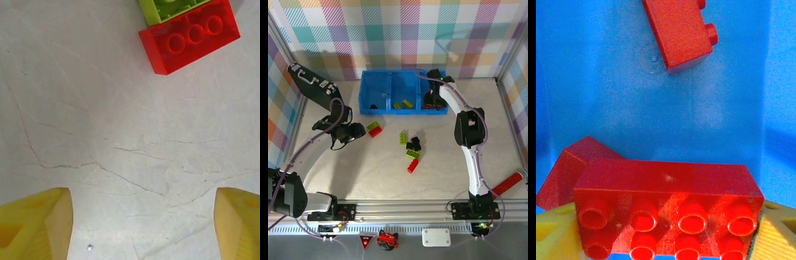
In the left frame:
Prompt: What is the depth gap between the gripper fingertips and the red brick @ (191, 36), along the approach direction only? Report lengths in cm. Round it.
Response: 13 cm

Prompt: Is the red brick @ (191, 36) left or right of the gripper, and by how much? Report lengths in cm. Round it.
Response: right by 3 cm

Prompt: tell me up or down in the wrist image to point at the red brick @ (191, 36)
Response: up

